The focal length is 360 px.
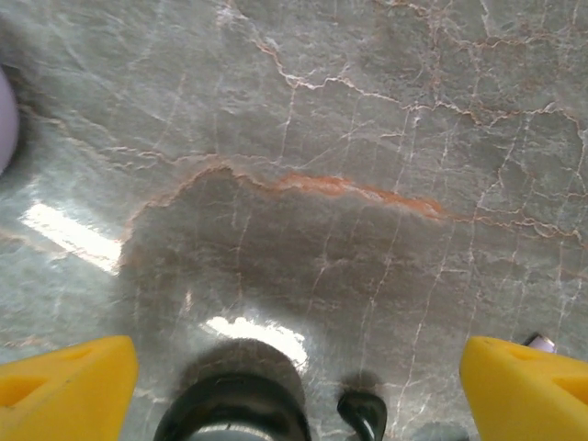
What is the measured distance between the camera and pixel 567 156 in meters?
0.12

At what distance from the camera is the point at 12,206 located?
0.338ft

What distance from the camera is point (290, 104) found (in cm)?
10.6

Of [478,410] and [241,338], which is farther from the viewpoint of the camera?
[241,338]

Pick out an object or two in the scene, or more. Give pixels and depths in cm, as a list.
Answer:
- black case (234, 408): 10.5 cm
- black earbud (363, 414): 11.6 cm

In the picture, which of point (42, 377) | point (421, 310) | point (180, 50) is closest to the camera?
point (42, 377)

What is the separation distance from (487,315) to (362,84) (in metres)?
0.09

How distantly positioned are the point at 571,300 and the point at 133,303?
0.491ft

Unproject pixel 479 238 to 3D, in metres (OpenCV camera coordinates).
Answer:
(0.061, 0.007, 0.119)

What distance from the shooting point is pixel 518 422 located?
71 millimetres

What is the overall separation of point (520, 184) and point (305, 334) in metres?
0.09

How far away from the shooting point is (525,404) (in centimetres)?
6.9

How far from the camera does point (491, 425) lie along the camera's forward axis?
0.08 meters

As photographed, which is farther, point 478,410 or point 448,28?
point 448,28

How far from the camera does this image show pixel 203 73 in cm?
10.2

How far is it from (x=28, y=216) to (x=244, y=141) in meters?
0.07

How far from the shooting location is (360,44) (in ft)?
0.34

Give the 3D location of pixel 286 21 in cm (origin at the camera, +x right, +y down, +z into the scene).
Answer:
(-0.3, -5.6, 10.2)
